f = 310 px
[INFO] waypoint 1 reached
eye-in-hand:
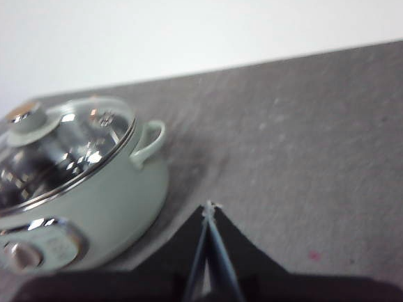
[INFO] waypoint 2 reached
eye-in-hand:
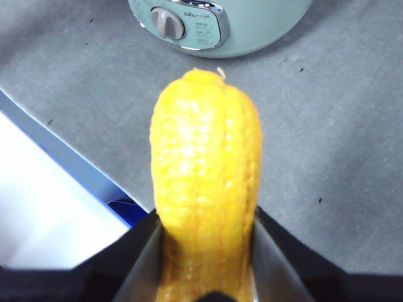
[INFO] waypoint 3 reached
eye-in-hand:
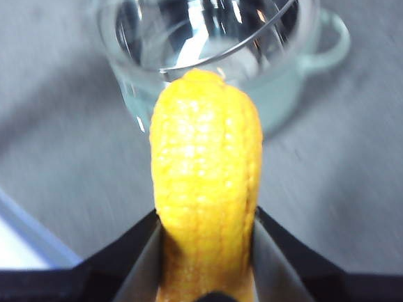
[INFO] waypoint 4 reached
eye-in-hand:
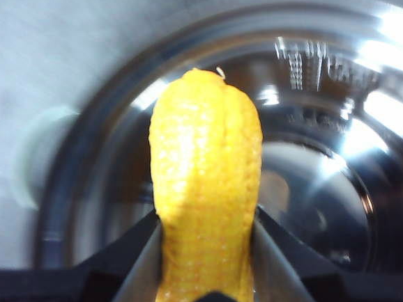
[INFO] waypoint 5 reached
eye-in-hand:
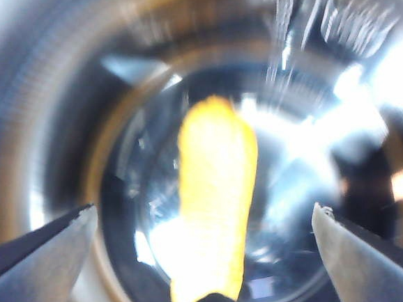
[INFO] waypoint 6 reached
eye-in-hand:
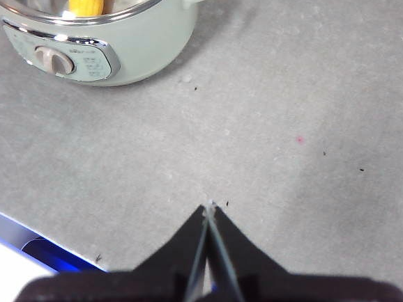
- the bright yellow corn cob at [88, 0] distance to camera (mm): 378
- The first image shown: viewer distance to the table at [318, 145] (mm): 462
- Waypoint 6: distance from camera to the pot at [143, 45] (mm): 356
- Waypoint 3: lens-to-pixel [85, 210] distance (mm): 402
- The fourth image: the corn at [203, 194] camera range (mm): 103
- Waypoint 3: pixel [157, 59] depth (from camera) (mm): 438
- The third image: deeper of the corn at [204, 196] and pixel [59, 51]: pixel [59, 51]
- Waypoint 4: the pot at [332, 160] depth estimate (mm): 243
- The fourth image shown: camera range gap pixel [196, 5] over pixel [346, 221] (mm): 102
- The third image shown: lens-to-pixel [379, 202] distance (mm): 365
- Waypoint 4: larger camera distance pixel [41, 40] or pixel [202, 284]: pixel [41, 40]
